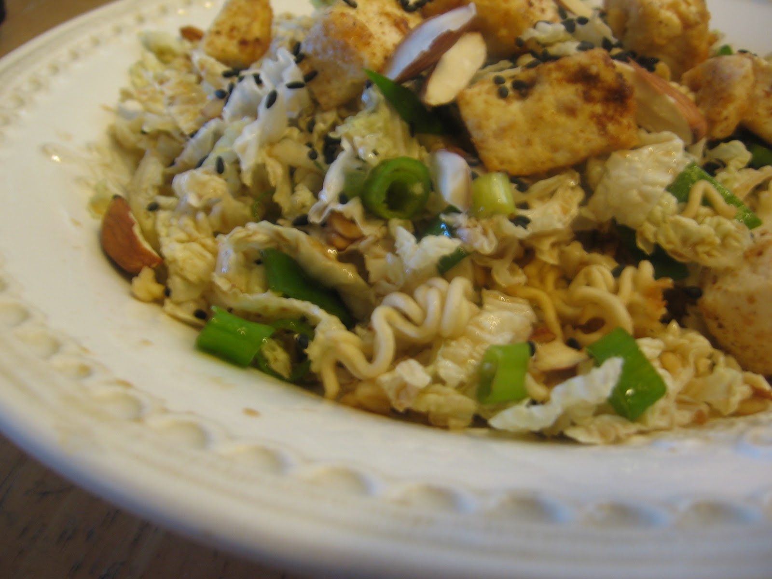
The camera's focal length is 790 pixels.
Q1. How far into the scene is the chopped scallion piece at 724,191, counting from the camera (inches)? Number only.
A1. 5.4

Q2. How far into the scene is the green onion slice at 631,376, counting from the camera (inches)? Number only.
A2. 4.6

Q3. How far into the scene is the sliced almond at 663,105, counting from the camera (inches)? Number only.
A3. 5.5

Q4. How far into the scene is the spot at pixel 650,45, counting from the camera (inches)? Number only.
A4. 6.3

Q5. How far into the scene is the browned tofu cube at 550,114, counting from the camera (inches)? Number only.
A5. 5.2

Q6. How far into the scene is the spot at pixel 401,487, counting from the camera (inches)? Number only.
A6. 3.7

